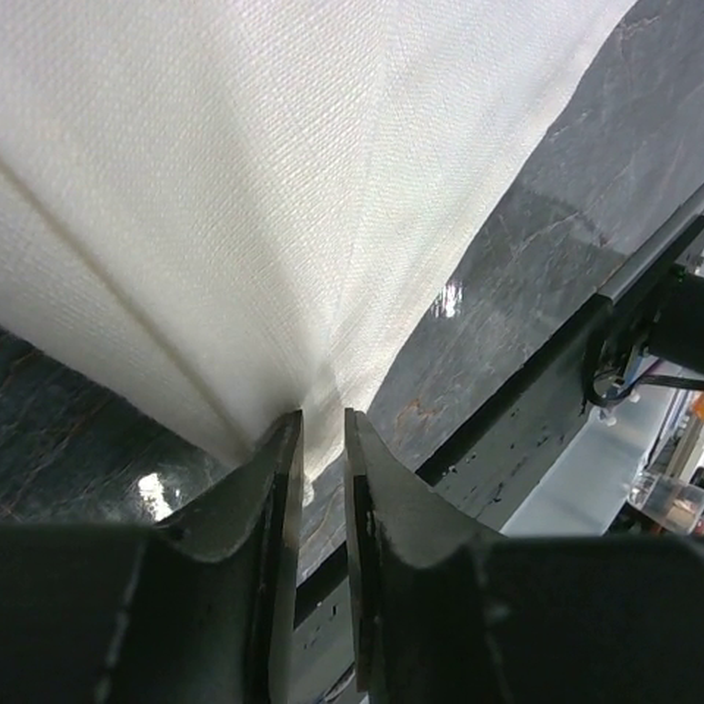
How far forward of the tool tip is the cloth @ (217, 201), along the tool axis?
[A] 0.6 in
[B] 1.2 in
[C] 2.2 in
[A] 0.6 in
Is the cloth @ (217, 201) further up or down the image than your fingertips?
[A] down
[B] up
[B] up
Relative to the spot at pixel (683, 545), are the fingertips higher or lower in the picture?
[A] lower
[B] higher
[B] higher
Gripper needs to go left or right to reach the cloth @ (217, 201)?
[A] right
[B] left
[B] left
